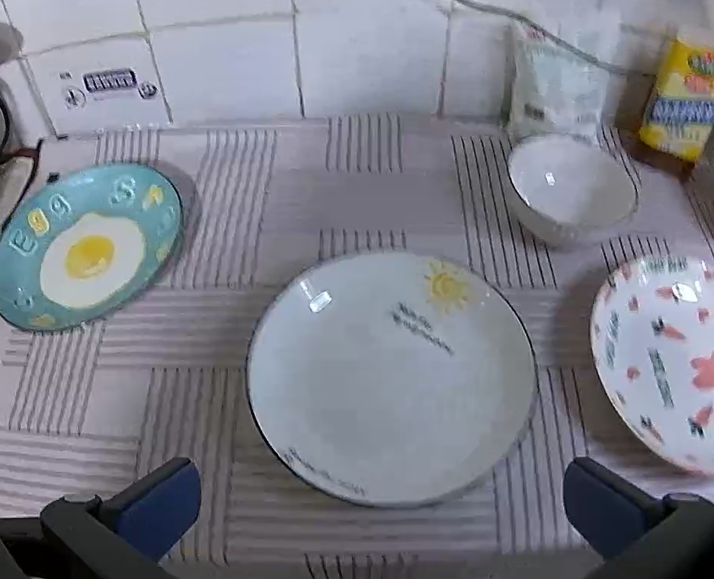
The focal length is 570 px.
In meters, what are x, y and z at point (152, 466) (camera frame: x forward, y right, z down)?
(0.390, -0.152, 0.128)

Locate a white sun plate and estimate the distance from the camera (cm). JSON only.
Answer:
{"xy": [391, 379], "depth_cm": 41.1}

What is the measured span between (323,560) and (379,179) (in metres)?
0.353

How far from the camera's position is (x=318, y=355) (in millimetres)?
420

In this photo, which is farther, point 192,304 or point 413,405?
point 192,304

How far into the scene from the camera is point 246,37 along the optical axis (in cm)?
53.4

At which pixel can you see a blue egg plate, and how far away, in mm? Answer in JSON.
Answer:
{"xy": [86, 246], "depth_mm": 517}

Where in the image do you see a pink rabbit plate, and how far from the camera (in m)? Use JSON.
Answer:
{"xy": [694, 364], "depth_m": 0.416}

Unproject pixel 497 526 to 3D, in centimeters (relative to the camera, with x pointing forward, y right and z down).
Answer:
(35.6, 9.5, 16.0)

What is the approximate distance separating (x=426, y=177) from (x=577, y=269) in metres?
0.172

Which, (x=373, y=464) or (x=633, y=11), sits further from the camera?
(x=633, y=11)

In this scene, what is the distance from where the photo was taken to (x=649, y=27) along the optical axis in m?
0.497

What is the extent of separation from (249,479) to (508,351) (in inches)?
8.34

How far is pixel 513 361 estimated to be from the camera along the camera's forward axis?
41.2cm

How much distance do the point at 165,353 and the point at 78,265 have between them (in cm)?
14.4

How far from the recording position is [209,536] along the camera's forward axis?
0.359 m

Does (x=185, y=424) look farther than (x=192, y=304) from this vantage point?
No

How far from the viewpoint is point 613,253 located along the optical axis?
495 millimetres

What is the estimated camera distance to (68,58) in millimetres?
530

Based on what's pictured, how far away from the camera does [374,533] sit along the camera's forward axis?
35.8 cm
